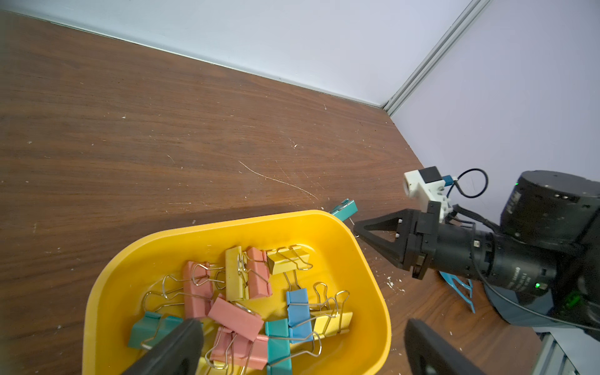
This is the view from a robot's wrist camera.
### point x=165, y=287 further than 0.5 m from cam
Reply YES or NO.
NO

### Estimate depth: point x=201, y=283. [metres]
0.21 m

### How far does point x=450, y=66 lie from the point of view of this shot? [metres]
0.58 m

